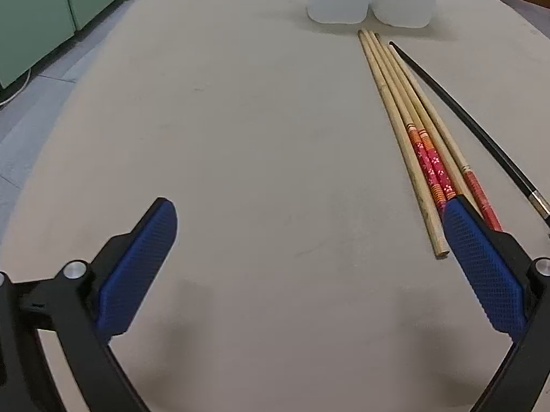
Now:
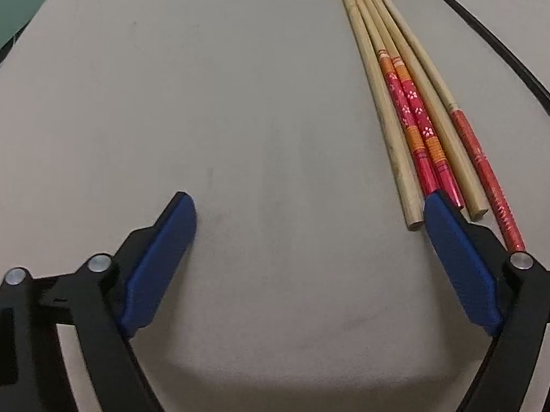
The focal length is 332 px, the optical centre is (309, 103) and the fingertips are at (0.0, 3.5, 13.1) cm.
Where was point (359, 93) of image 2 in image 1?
[392, 158]
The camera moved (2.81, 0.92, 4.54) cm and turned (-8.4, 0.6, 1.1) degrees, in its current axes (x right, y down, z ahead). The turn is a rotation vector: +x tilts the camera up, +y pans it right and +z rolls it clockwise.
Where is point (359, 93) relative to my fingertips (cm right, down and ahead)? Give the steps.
In image 1: (392, 158)
Lens distortion: too large to triangulate
Depth by eye ≈ 16.4 cm
Right of the camera = (x − centre x) × depth ÷ focal length = (359 − 309) × 16.4 ÷ 332 = 2.5 cm
Down from the camera = (y − centre y) × depth ÷ focal length = (93 − 103) × 16.4 ÷ 332 = -0.5 cm
From the fingertips = (right, down, depth) − fingertips = (2.5, -0.5, 16.4) − (0.0, 3.5, 13.1) = (2.5, -4.0, 3.3) cm
Would closing now pinch that exact spot? no
